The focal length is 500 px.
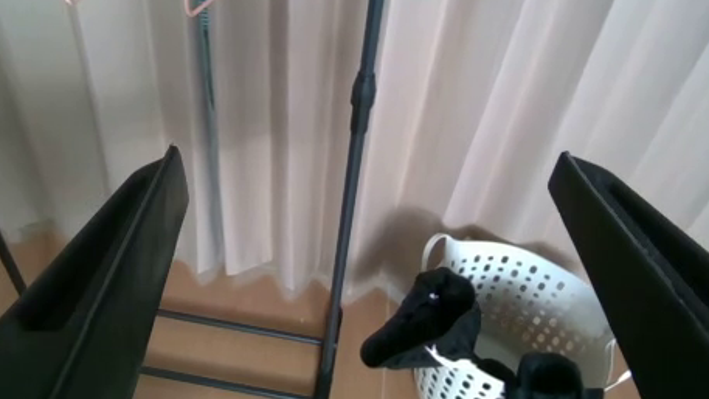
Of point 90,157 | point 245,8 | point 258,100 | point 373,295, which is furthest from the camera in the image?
point 373,295

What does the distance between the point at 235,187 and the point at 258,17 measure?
41.7 cm

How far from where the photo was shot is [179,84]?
1.040 m

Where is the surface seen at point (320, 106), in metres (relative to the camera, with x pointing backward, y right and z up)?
(-1.084, -0.075, 0.201)

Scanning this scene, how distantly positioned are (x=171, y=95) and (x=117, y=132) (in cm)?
17.3

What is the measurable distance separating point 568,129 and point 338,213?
0.561 m

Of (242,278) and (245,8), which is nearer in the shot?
(245,8)

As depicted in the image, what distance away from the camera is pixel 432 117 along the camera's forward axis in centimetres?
109.6

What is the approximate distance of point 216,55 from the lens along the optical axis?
3.137ft

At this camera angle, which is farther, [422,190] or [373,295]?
[373,295]

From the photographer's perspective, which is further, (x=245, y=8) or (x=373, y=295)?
(x=373, y=295)

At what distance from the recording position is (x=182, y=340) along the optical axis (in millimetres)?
1286

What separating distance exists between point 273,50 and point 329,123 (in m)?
0.211

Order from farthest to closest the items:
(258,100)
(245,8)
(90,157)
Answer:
(90,157), (258,100), (245,8)

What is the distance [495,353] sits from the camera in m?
1.366

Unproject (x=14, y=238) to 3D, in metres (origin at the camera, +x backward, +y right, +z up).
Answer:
(-1.453, -1.012, -0.115)

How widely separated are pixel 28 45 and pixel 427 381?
1.130m

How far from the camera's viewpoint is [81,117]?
118.7cm

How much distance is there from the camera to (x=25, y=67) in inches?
41.95

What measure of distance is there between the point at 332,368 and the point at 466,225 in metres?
0.483

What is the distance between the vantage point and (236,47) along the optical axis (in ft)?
3.170

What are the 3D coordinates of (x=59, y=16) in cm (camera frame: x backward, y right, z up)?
(-102.2, -61.8, 38.4)

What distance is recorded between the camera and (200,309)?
136.4 centimetres
